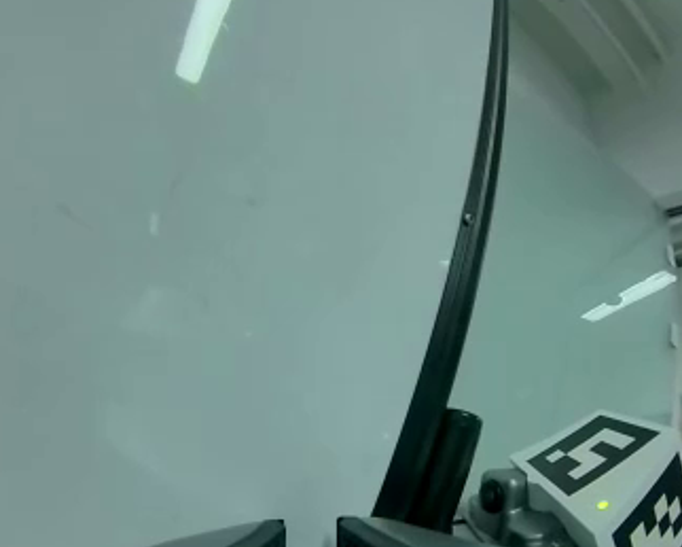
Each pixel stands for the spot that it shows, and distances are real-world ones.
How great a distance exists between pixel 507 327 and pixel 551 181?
519mm

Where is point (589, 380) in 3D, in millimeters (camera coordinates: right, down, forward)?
(651, 231, 697)

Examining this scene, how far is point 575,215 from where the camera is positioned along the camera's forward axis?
88.5 centimetres

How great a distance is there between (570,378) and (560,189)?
0.556 meters

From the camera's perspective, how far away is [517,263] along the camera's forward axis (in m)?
0.775

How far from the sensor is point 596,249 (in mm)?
854

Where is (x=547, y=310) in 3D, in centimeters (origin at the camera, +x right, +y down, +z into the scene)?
(51.5, 6.7, 74.4)

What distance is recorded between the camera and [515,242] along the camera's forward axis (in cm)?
79.7

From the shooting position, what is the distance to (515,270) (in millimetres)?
767

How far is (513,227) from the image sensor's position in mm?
813

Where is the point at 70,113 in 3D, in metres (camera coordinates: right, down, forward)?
(-0.184, -0.129, 0.187)

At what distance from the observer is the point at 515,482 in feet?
0.407

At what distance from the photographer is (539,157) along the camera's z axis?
94.4 cm

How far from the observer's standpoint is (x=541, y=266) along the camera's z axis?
2.584 feet

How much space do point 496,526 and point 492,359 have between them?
61.6 cm

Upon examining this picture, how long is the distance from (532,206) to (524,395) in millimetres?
510
